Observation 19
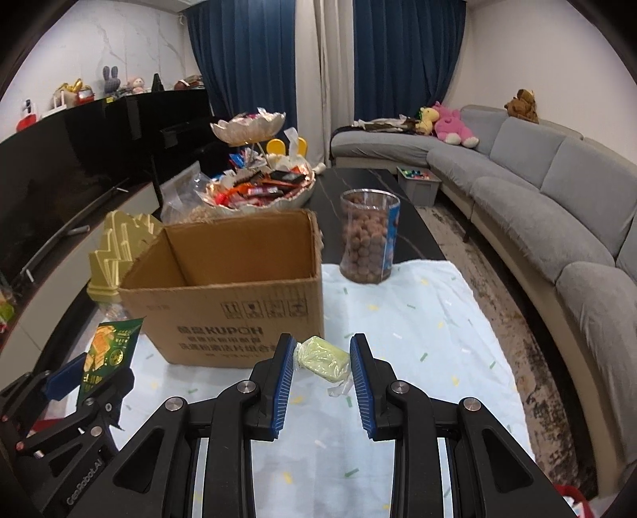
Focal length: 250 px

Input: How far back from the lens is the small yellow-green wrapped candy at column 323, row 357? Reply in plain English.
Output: It's 4.6in away.
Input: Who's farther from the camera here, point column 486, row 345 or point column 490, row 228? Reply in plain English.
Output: Point column 490, row 228 is deeper.
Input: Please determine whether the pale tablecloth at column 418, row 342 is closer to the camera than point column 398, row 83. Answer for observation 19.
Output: Yes.
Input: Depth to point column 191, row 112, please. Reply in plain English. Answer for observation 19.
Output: About 72.1in from the camera.
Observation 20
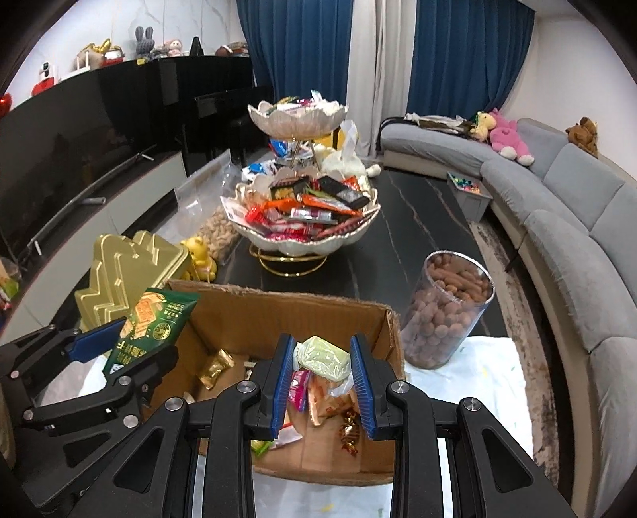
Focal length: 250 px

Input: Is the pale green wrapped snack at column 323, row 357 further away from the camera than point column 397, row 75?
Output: No.
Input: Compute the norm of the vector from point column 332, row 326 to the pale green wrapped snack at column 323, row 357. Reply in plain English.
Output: Roughly 4.7in.
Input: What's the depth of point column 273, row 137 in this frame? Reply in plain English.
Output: It's 16.0in away.
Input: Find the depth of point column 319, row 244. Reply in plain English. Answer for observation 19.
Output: The camera is 9.9in from point column 319, row 244.
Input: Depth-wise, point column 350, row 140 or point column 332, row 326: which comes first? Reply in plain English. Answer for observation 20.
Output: Point column 332, row 326 is the nearer one.
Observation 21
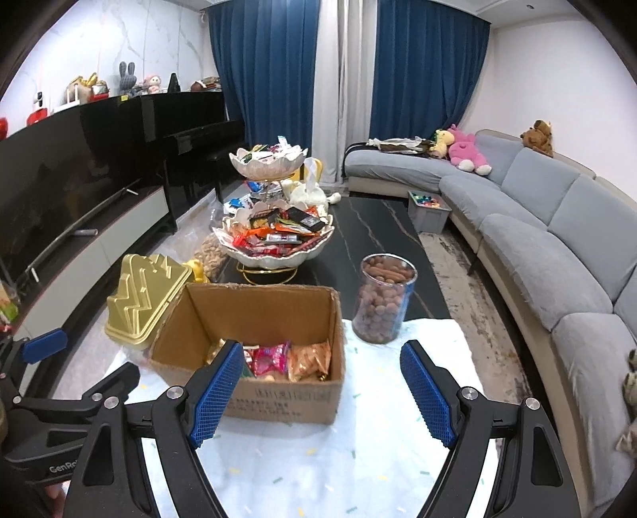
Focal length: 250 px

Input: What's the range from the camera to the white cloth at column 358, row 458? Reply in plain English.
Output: It's 10.9in away.
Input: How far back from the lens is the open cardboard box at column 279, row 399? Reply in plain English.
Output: I'd say 9.9in.
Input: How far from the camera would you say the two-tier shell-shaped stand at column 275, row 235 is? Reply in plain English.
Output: Approximately 20.5in.
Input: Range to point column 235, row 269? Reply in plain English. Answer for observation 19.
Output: Point column 235, row 269 sits about 14.5in away.
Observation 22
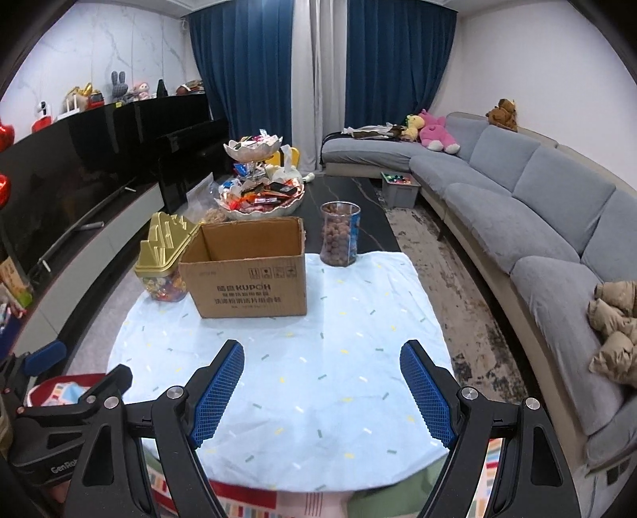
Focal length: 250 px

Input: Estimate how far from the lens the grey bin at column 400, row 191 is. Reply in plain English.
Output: I'd say 68.4in.
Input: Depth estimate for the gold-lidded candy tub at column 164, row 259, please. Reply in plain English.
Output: Depth: 18.6in.
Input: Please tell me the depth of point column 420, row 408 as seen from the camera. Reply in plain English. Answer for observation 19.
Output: Its depth is about 2.4in.
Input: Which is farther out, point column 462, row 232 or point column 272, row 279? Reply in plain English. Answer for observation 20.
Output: point column 462, row 232
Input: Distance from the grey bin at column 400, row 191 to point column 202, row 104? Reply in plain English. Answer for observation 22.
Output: Straight line: 94.1in.
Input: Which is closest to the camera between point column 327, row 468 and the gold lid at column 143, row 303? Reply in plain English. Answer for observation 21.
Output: Point column 327, row 468 is closest.
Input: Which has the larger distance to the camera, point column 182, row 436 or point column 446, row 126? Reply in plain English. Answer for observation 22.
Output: Point column 446, row 126 is the farther one.
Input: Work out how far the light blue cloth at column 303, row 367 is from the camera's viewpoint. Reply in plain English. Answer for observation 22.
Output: Close to 16.1in.
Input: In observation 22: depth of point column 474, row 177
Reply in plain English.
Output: Point column 474, row 177 sits about 54.4in away.
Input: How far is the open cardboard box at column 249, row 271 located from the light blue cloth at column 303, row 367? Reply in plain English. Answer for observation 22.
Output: It's about 7.5in.
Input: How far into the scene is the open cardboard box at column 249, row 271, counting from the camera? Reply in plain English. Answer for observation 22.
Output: Looks like 16.2in.
